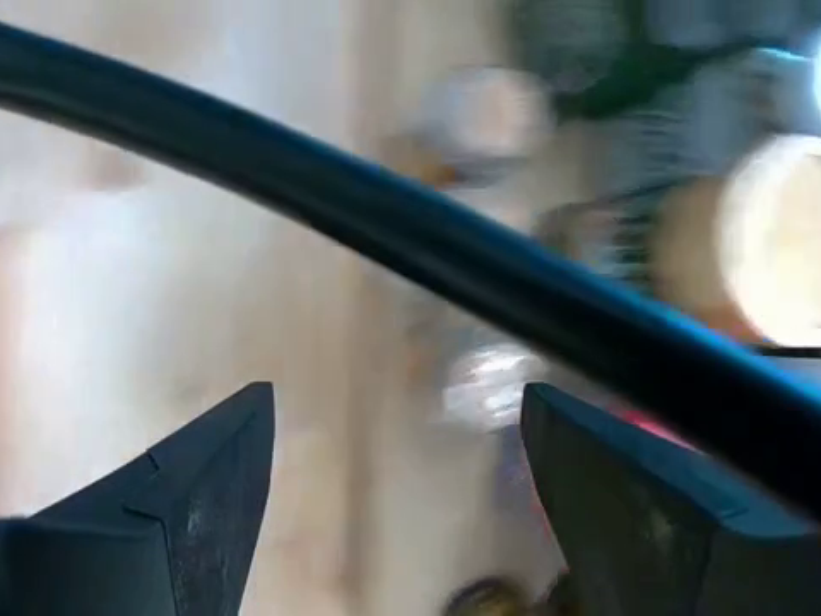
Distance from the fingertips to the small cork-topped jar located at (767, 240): 4.4 in.
